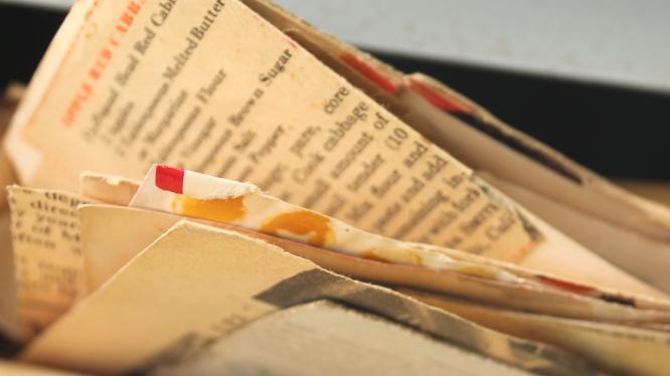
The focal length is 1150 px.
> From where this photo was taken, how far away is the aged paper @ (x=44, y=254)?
Roughly 21.9 centimetres.
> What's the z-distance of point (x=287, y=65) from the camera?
It's 20.2 centimetres away.
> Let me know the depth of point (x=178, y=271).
Maybe 20.2 centimetres.
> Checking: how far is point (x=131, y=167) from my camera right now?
The depth is 22.3 centimetres.
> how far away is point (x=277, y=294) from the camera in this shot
I'd estimate 20.3 centimetres.
